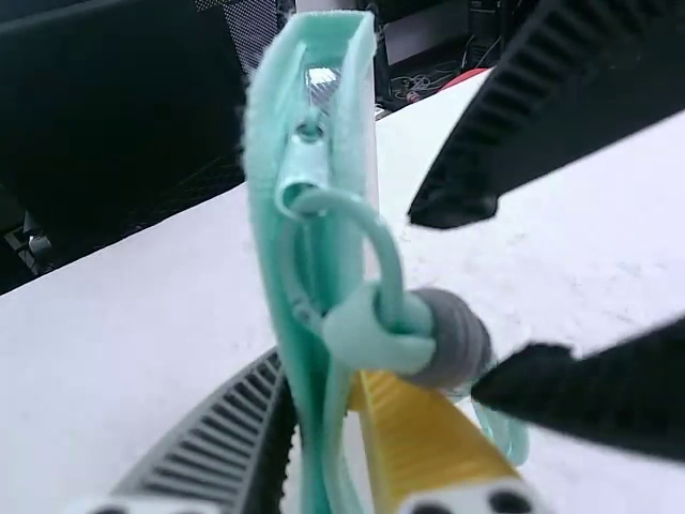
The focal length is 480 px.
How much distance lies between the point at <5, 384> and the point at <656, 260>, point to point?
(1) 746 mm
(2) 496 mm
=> 2
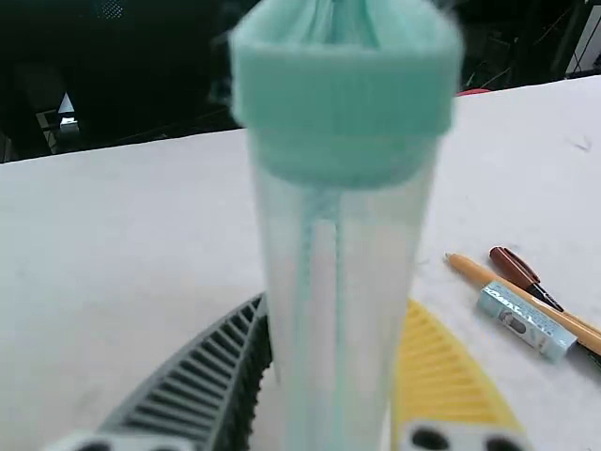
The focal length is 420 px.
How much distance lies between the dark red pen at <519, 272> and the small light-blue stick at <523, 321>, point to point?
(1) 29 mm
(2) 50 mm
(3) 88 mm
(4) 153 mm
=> 2
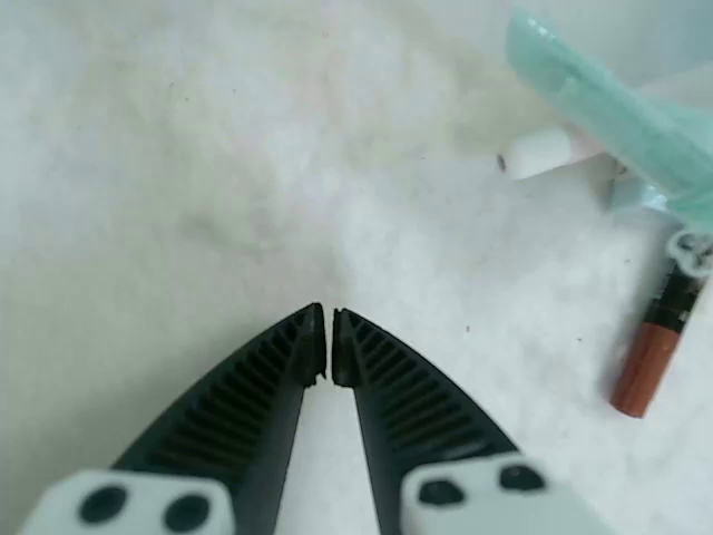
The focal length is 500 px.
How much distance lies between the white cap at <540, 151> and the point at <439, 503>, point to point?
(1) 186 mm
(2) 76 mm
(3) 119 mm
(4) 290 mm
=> 3
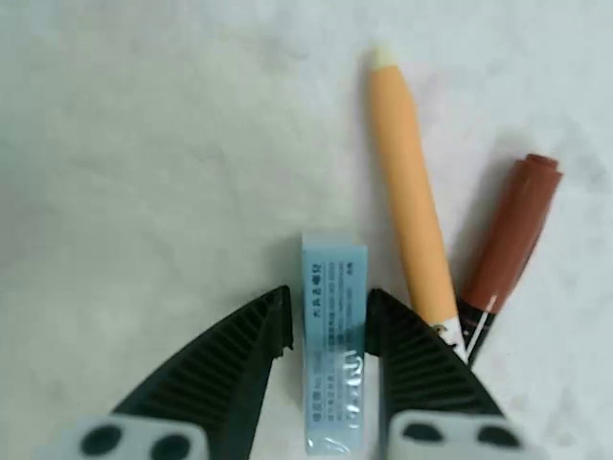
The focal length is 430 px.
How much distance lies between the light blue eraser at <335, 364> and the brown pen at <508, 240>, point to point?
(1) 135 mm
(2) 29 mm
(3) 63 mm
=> 3
